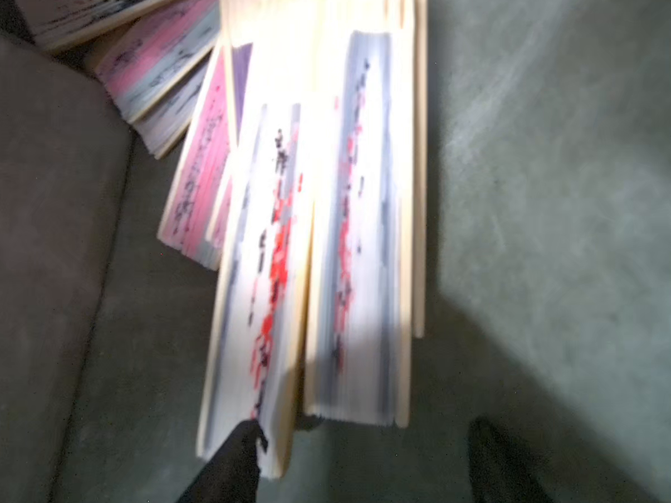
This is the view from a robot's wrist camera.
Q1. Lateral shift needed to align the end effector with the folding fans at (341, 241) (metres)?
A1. left by 0.007

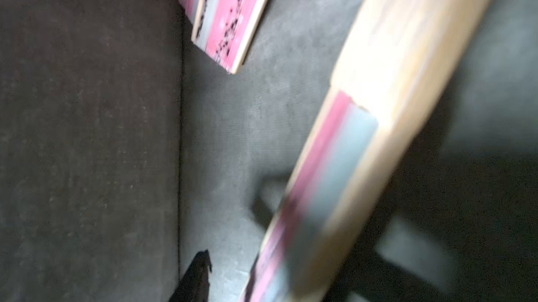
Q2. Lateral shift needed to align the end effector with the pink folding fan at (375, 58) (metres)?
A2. right by 0.028

